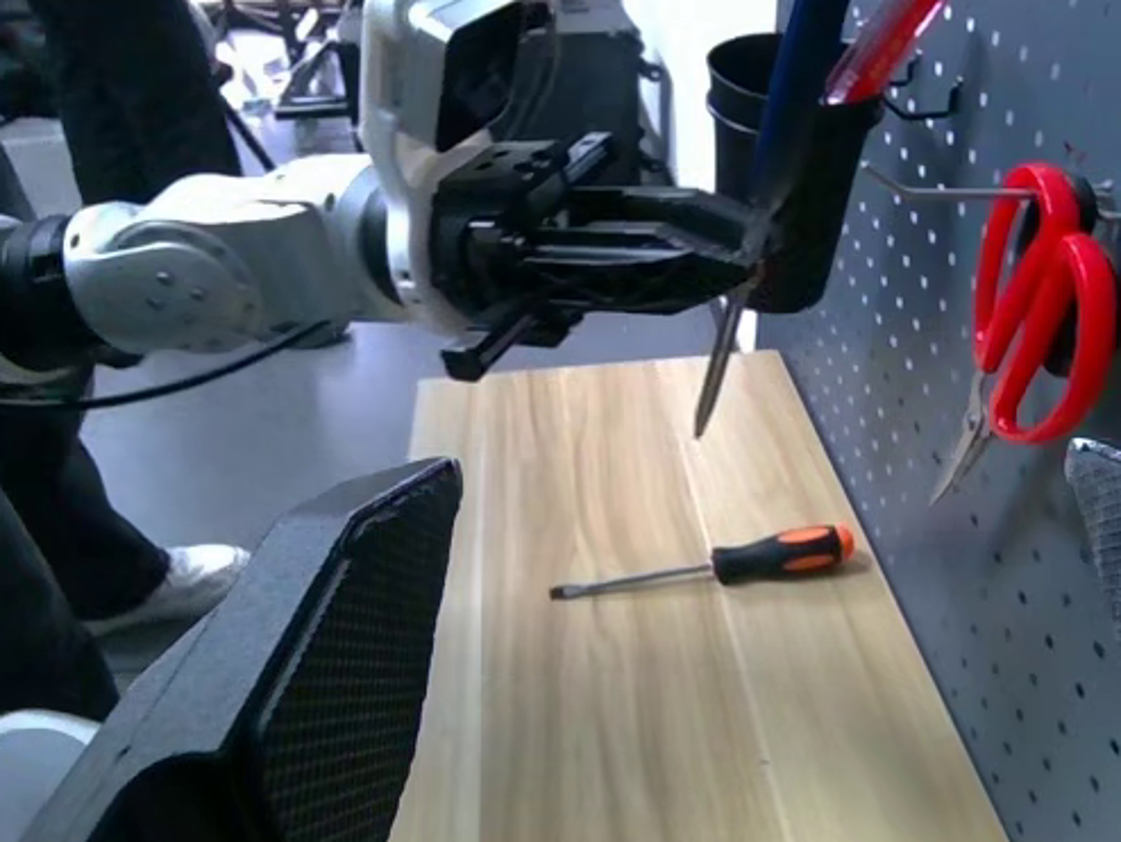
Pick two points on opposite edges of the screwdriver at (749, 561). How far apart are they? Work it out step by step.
Actual size ≈ 16.9 cm
Endpoints: (566, 598), (851, 541)
Size in pixels = √((851 - 566)² + (598 - 541)²) = 291 px
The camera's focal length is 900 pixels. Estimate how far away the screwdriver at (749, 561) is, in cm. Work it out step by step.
Depth = focal length × actual size / size in pixels = 900 × 16.9 / 291 = 52.3 cm
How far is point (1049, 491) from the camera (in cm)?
34.1
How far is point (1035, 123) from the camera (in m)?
0.331
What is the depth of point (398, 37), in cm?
26.7
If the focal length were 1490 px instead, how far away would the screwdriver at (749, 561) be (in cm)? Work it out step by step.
Depth = focal length × actual size / size in pixels = 1490 × 16.9 / 291 = 86.5 cm
